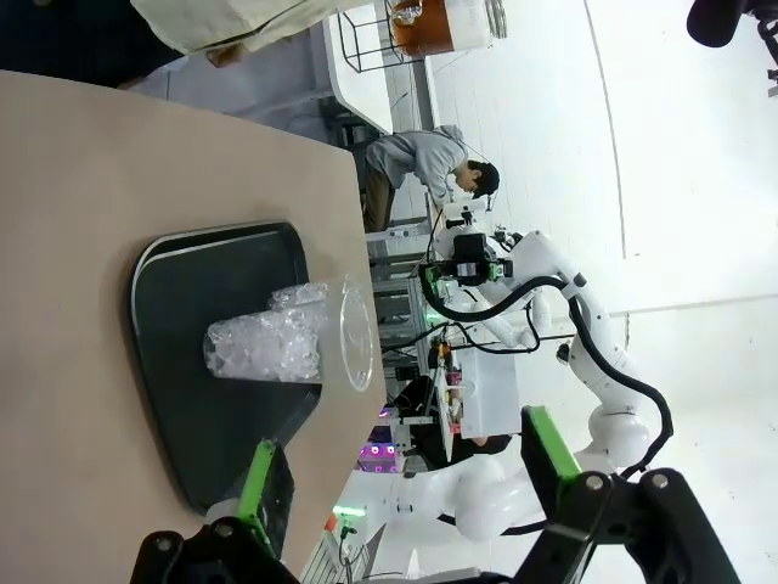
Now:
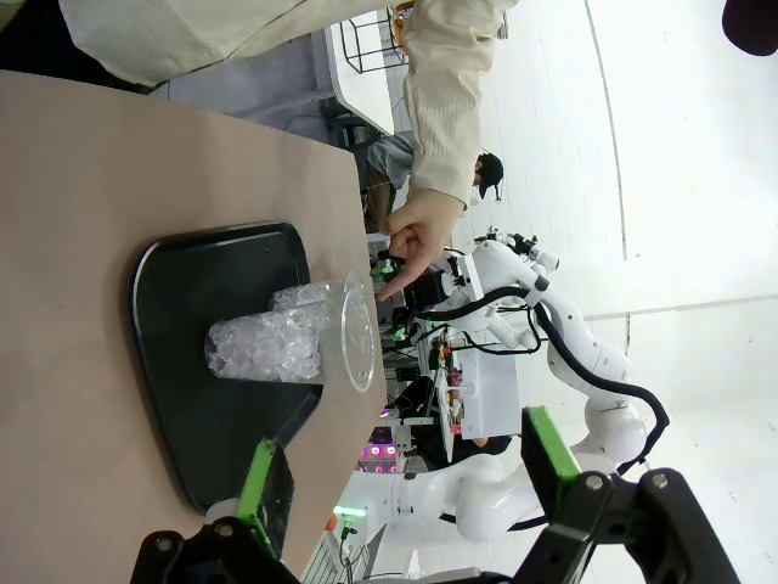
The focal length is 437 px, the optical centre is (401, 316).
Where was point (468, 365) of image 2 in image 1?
[467, 364]
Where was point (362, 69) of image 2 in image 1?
[361, 69]
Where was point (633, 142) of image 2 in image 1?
[633, 142]
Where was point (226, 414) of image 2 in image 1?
[225, 414]
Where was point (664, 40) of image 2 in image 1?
[663, 40]
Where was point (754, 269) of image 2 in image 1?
[753, 268]
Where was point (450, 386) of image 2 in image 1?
[449, 385]
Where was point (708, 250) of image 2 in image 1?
[707, 249]
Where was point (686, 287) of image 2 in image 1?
[685, 287]
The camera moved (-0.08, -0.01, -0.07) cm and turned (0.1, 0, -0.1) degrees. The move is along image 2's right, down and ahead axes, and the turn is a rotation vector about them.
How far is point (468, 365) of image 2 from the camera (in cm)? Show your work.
Same point in image 1: (467, 364)
Lens distortion: small
Corrected for the turn = (467, 364) rotated by (-0.1, 0, 0.1) degrees = (467, 365)
Parallax in x = 467 - 468 = -1 px, too small to triangulate
Depth by eye ≈ 287.1 cm
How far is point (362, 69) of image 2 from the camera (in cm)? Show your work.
Same point in image 1: (361, 69)
Lens distortion: too large to triangulate
Depth by eye ≈ 95.4 cm
